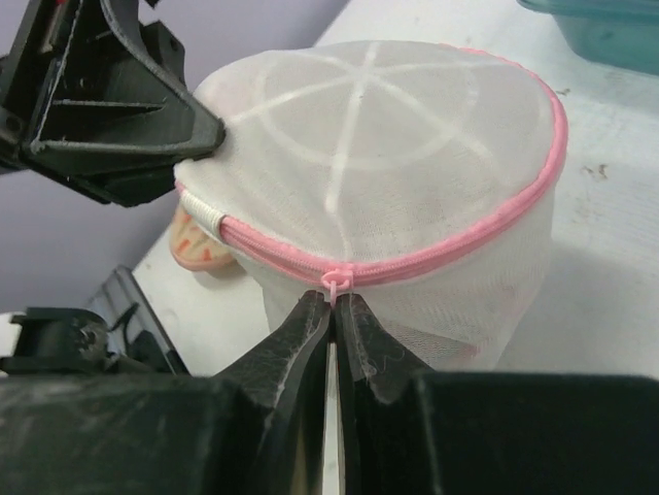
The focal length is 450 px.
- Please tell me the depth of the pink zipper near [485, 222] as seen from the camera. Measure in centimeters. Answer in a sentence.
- In camera coordinates, the pink zipper near [485, 222] has a depth of 14.4 centimeters.
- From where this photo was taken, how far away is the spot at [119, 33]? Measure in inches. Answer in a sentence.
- Relative to the camera, the spot at [119, 33] sits at a depth of 7.9 inches.
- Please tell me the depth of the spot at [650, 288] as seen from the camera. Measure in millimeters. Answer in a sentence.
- The camera sees the spot at [650, 288] at a depth of 265 millimeters.
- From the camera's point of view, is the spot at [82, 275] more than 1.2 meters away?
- No.
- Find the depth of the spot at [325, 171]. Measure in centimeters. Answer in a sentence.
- Relative to the camera, the spot at [325, 171] sits at a depth of 16.2 centimeters.
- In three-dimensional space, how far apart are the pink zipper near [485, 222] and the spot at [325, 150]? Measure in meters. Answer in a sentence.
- The distance separating the pink zipper near [485, 222] and the spot at [325, 150] is roughly 0.063 meters.
